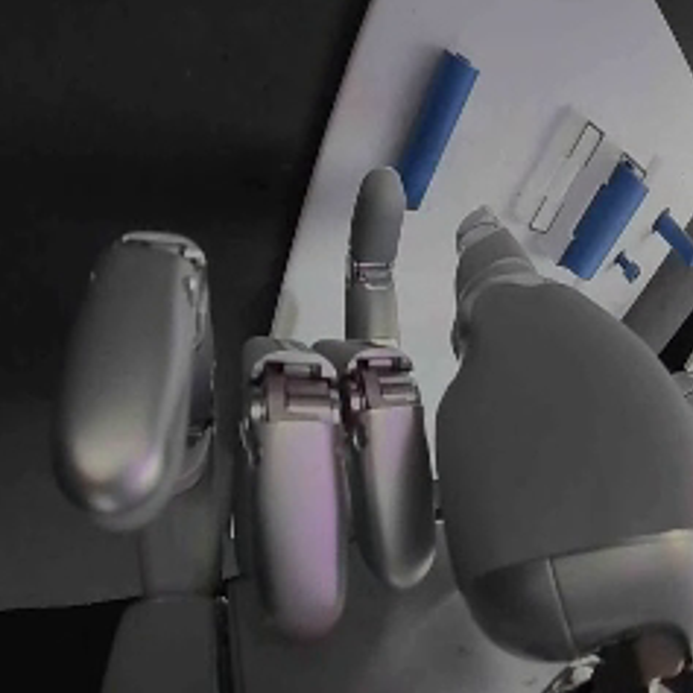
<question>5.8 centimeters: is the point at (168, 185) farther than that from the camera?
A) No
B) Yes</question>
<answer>B</answer>
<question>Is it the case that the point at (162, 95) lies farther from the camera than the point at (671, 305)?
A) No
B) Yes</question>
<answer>A</answer>
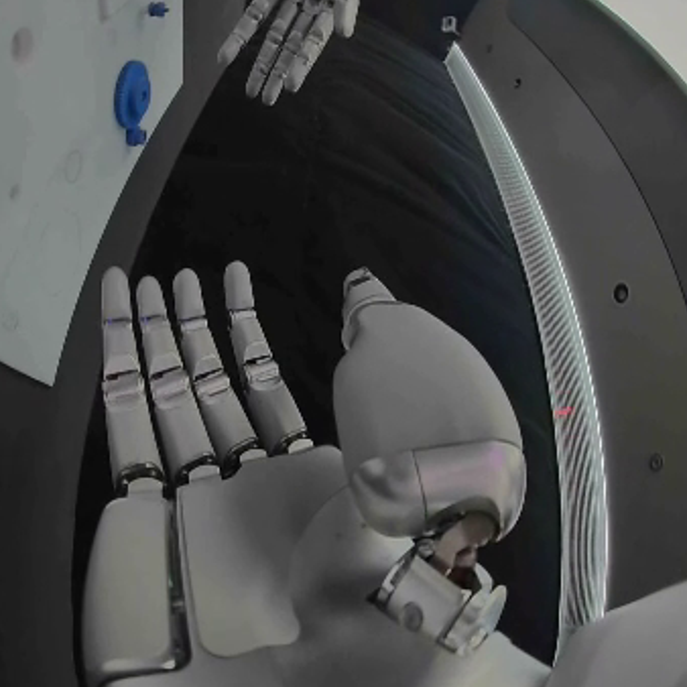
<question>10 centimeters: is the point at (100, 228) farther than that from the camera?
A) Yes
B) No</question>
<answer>A</answer>
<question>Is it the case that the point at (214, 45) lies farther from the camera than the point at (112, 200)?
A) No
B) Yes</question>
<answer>B</answer>
